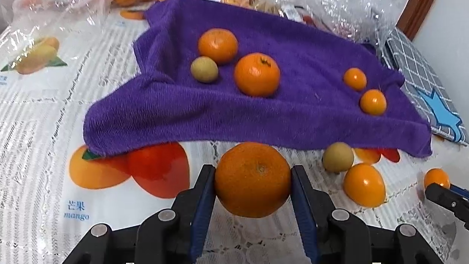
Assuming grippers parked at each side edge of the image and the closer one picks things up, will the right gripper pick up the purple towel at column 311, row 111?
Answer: yes
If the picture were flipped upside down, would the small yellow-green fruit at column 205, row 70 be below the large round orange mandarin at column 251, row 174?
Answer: yes
